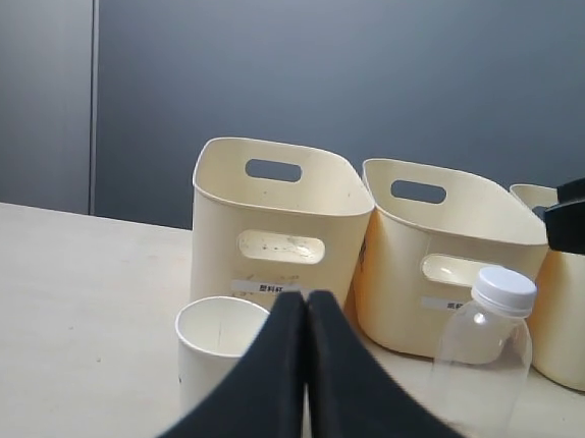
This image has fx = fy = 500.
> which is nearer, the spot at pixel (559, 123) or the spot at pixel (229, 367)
spot at pixel (229, 367)
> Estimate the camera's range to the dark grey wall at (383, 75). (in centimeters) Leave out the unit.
86.8
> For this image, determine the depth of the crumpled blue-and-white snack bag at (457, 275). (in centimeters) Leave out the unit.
Not found.
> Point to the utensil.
No utensil in view.
